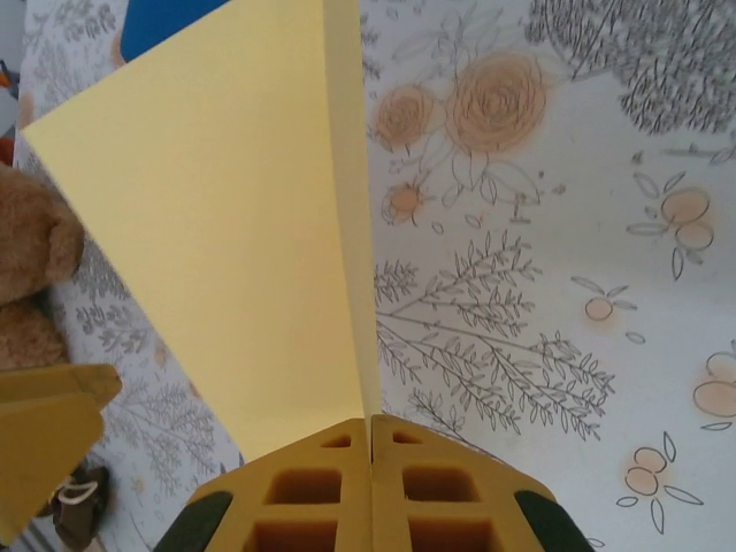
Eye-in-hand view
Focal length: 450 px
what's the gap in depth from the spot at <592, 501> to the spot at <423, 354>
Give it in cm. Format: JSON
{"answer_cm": 3.8}

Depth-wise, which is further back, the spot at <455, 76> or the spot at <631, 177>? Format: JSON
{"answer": "spot at <455, 76>"}

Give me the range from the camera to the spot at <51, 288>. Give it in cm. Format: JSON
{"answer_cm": 40.0}

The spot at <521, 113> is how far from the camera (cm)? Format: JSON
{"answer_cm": 17.5}

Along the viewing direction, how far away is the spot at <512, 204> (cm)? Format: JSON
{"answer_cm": 17.6}

